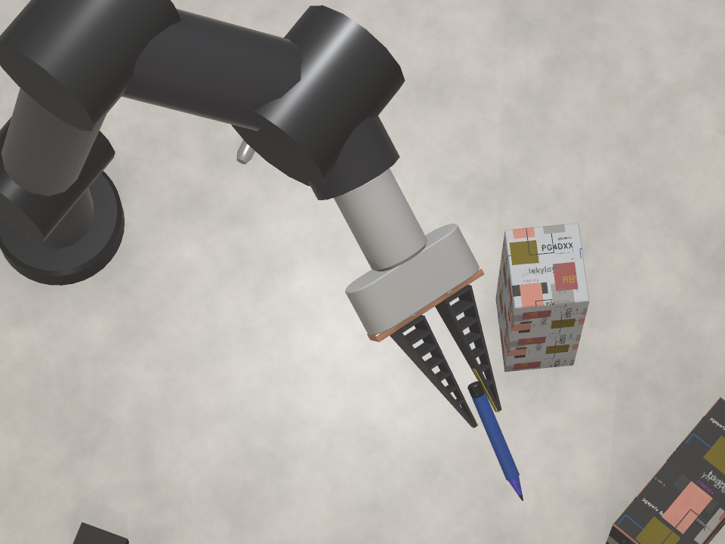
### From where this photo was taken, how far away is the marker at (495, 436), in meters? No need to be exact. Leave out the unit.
1.9

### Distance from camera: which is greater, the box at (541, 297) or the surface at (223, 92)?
box at (541, 297)

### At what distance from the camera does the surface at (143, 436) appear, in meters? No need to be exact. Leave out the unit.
2.3

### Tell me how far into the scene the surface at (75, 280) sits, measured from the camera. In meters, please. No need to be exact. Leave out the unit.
2.3

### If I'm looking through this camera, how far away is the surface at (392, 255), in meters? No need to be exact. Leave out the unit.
1.9

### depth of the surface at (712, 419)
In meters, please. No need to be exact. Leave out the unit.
2.2

